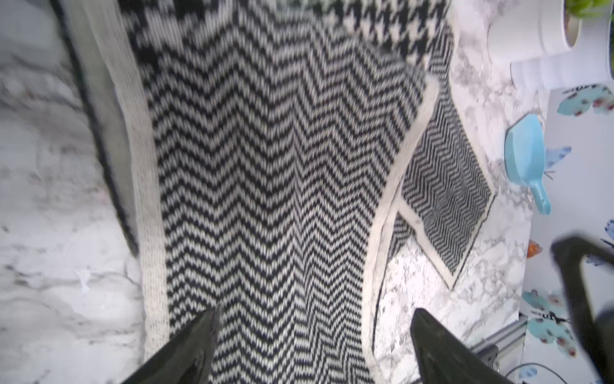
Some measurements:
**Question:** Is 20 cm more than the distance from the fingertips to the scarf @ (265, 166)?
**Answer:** Yes

